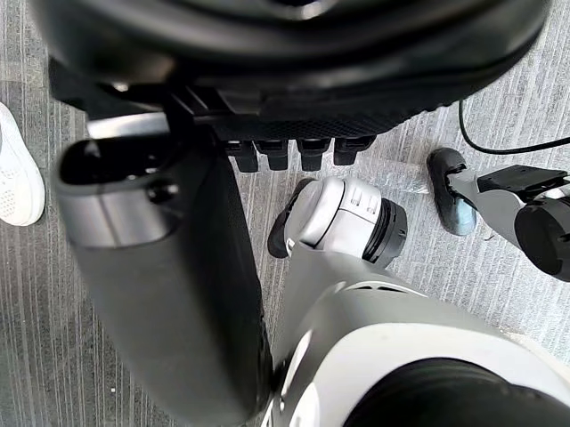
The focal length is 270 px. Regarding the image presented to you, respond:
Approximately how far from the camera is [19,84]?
1.967ft

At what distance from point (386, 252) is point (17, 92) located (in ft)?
2.756

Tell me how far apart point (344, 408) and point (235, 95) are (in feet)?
0.286

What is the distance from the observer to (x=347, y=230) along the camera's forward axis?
267mm

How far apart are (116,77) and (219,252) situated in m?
0.037

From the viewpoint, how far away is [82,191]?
0.144 ft

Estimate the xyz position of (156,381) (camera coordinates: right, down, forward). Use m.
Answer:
(-0.032, 0.038, 0.065)

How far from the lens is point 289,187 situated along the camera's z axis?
63.0cm

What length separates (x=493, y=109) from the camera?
1.946 feet

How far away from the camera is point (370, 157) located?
61.6 cm

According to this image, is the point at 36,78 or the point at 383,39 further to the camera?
the point at 36,78

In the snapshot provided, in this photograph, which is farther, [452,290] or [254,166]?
[452,290]

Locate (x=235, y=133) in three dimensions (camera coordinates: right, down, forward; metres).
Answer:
(-0.015, -0.023, 0.074)

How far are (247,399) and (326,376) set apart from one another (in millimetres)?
25

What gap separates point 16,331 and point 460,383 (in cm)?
105.1

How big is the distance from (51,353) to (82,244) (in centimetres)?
98.9

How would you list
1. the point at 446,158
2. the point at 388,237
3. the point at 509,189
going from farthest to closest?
the point at 446,158, the point at 509,189, the point at 388,237

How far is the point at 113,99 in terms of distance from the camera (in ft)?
0.165

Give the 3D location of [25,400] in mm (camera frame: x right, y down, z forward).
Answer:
(-770, 528, 772)

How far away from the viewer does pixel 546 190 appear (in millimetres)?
328

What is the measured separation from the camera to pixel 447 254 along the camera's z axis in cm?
65.7

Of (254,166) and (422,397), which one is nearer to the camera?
(422,397)

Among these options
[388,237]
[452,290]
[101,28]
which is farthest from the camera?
[452,290]
